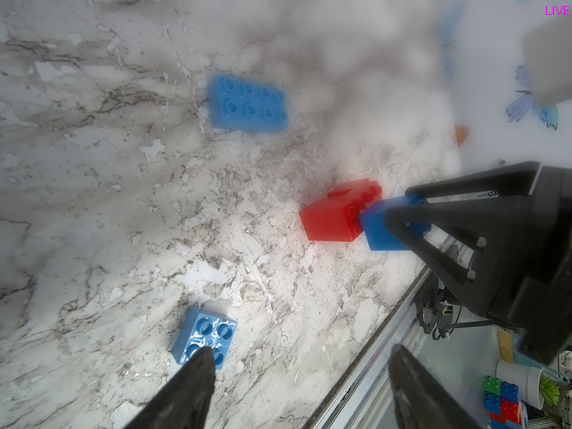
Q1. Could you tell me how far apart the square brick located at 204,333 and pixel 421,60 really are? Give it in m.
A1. 0.55 m

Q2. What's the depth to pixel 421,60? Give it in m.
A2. 0.45 m

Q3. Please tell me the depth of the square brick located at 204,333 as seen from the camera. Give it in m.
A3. 0.17 m

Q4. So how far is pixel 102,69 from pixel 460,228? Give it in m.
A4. 0.25 m

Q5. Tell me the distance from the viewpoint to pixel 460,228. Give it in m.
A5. 0.15 m

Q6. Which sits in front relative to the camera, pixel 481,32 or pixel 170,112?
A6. pixel 170,112

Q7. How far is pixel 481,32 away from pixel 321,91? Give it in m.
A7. 0.55 m

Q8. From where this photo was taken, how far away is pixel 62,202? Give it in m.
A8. 0.14 m

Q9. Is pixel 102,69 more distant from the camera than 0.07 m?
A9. yes

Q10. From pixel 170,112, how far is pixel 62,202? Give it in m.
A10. 0.09 m

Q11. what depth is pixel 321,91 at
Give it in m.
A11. 0.28 m

